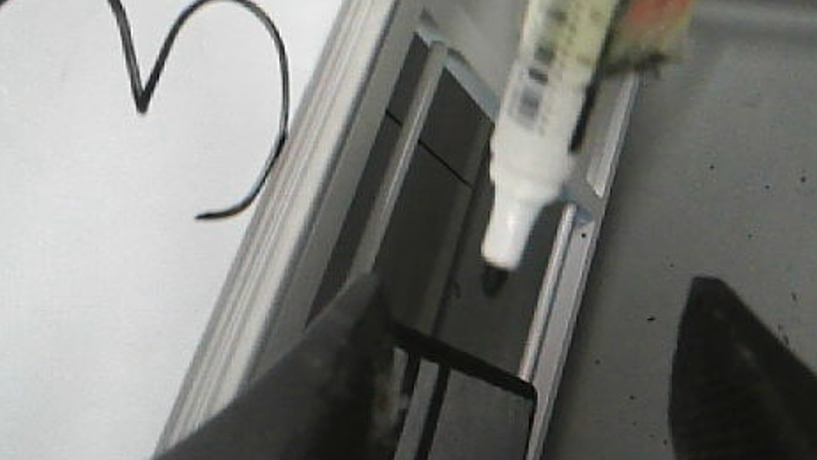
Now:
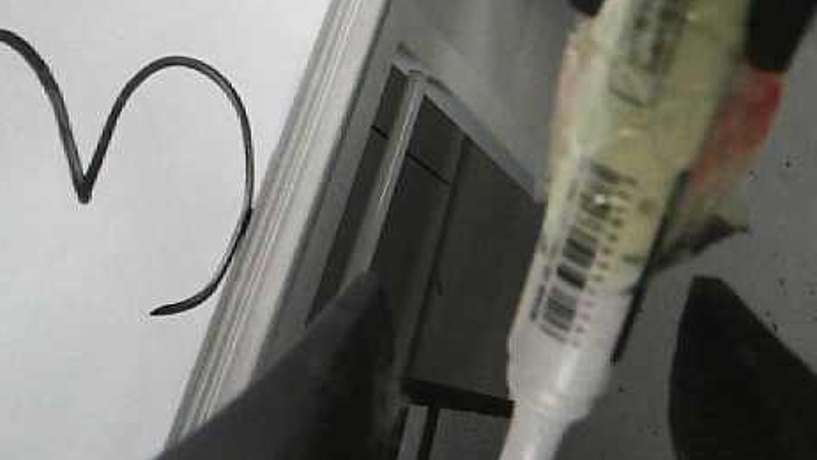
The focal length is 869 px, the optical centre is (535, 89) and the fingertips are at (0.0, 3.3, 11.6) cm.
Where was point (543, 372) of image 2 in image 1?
[516, 157]
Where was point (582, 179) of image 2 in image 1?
out of view
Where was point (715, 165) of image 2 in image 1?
[655, 1]
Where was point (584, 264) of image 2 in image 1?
[547, 64]
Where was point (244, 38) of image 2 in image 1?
out of view
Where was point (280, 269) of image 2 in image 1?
[309, 190]
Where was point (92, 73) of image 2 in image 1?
out of view
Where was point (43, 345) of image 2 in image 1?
[100, 237]
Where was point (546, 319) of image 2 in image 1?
[519, 112]
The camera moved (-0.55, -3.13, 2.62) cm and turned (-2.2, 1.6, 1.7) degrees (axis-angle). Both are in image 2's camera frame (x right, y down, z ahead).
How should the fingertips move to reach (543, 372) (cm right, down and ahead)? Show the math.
Same point in image 1: (516, 157)
Lens distortion: small
With the camera's turn undone = (516, 157) rotated by (2.2, -1.6, -1.7) degrees = (493, 124)
Disparity in y = 124 - 372 = -248 px
Pixels from centre = 124 - 89 = 35 px
Depth = (focal length × move down - pixels from centre × move ahead) / disparity = (869 × (-3.13) - 35 × 2.62) / (-248) = (-2719.97 - 91.7) / (-248) = -2811.67 / (-248) = 11.3 cm
Right of the camera = (x - centre x) × depth / focal length = (543 - 535) × 11.3 / 869 = 0.1 cm
Down from the camera = (y - centre y) × depth / focal length = (372 - 89) × 11.3 / 869 = 3.7 cm
From the fingertips = (right, down, depth) - fingertips = (0.1, 3.7, 11.3) - (0.0, 3.3, 11.6) = (0.1, 0.4, -0.3) cm
Between the fingers? yes
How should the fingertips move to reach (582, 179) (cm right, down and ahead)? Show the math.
Same point in image 1: out of view, so can't triangulate
Estimated depth ≈ 10.2 cm
Right of the camera = (x - centre x) × depth / focal length = (582 - 535) × 10.2 / 869 = 0.6 cm
Down from the camera = (y - centre y) × depth / focal length = (179 - 89) × 10.2 / 869 = 1.1 cm
From the fingertips = (right, down, depth) - fingertips = (0.6, 1.1, 10.2) - (0.0, 3.3, 11.6) = (0.6, -2.2, -1.4) cm
Between the fingers? no
